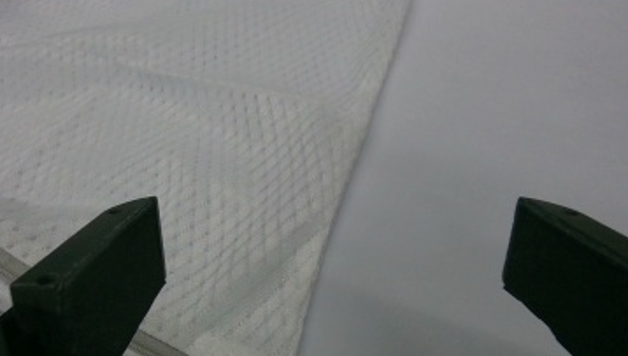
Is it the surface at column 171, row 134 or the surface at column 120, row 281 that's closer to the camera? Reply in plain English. The closer one is the surface at column 120, row 281.
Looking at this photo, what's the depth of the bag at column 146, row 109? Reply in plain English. The camera is 0.191 m from the bag at column 146, row 109.
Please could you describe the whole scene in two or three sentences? A white, mesh-like fabric item with a diamond pattern lies on the left, slightly wrinkled, on a plain pale surface. Part of what looks like a grey zip or trim shows at the lower left. Two dark gripper fingers reach in from the left and right edges of the view.
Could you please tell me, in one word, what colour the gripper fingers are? Black
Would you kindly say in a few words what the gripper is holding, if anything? Nothing; it's open and empty
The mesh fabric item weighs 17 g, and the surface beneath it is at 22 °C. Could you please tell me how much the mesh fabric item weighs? 17 g
